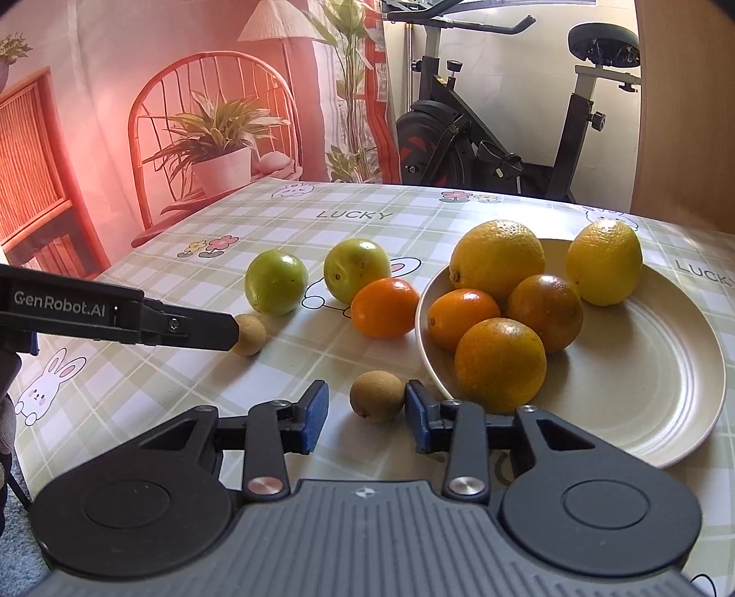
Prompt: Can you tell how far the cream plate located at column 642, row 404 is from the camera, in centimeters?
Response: I'd say 12.9cm.

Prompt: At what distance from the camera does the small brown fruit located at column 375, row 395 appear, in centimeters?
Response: That's 13.7cm.

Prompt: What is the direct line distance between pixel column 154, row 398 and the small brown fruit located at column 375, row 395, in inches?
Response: Looks like 6.0in.

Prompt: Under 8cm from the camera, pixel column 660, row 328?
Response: no

